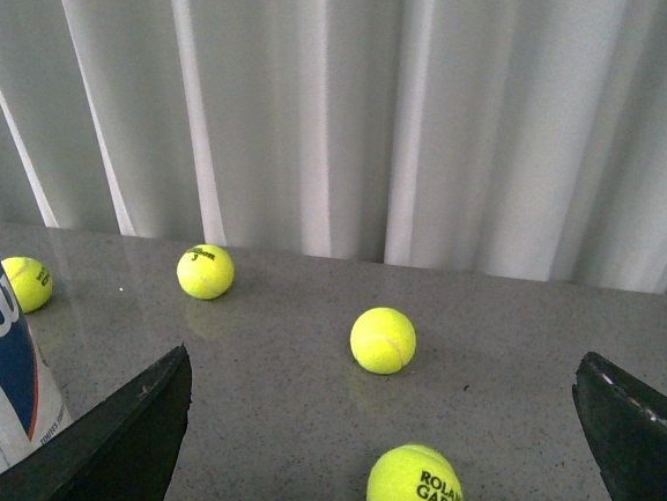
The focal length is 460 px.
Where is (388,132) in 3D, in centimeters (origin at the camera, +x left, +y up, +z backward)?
(-7.2, 15.3, -60.1)

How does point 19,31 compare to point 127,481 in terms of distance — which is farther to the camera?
point 19,31

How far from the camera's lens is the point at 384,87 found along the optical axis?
1.870ft

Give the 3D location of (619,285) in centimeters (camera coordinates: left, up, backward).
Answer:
(-40.7, -4.9, -64.6)

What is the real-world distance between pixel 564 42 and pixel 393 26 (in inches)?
7.44

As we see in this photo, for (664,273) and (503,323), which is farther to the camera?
(664,273)

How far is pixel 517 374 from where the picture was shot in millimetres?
483

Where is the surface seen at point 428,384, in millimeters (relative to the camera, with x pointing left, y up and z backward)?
(-97, -137, -467)

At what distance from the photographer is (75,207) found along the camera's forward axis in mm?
744

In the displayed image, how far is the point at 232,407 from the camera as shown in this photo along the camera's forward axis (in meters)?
0.437

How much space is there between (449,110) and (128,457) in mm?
547

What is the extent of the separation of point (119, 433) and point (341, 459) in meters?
0.352

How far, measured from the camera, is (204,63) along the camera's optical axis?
1.845 feet

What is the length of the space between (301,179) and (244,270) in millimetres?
150

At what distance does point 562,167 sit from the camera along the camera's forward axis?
0.563 m

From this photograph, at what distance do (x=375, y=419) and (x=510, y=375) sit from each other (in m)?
0.160

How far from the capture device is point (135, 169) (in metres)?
0.672

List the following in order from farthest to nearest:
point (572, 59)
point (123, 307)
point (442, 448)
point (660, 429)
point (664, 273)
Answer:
point (664, 273)
point (123, 307)
point (572, 59)
point (442, 448)
point (660, 429)

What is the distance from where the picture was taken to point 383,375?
47.6 centimetres

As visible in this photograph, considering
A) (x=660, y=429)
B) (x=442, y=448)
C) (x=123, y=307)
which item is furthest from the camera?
(x=123, y=307)

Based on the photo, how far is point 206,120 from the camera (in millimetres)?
599

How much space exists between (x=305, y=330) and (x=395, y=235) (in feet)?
0.662

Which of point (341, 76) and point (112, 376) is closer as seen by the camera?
point (112, 376)
